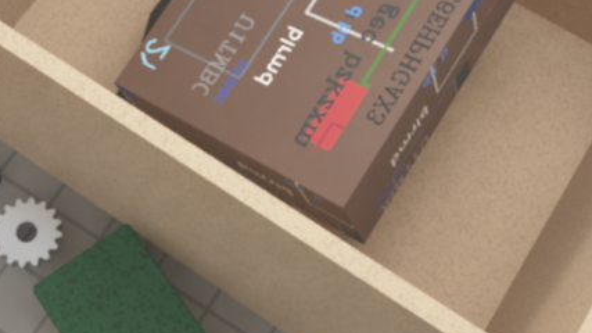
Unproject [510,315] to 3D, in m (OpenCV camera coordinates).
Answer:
(0.122, 0.085, 0.585)

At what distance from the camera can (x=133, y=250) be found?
1.985 ft

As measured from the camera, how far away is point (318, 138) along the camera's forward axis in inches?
20.32

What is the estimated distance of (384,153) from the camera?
515mm

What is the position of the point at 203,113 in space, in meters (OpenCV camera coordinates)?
(-0.052, -0.030, 0.537)

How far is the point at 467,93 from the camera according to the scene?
68.9 cm

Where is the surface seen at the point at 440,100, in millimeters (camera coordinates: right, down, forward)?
(80, -37, 555)

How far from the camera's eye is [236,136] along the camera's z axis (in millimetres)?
527

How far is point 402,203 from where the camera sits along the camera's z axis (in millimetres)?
660

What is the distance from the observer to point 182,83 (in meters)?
0.547

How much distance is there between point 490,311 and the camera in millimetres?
643

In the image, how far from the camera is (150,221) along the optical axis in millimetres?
582
